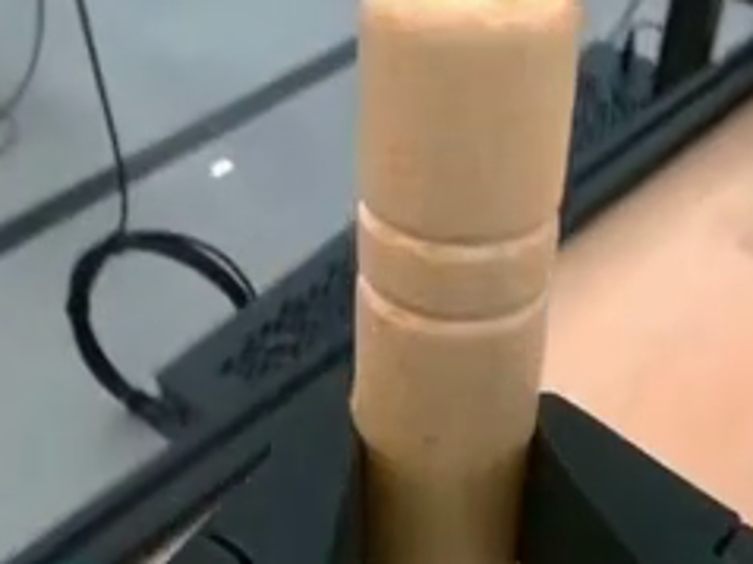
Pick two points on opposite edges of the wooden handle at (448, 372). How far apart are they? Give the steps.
Actual size ≈ 1.7 cm
Endpoints: (358, 370), (537, 375)
Size in pixels = √((537 − 358)² + (375 − 370)²) = 179 px
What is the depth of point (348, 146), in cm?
187.5
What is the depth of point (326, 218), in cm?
173.5
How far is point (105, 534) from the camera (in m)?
0.31
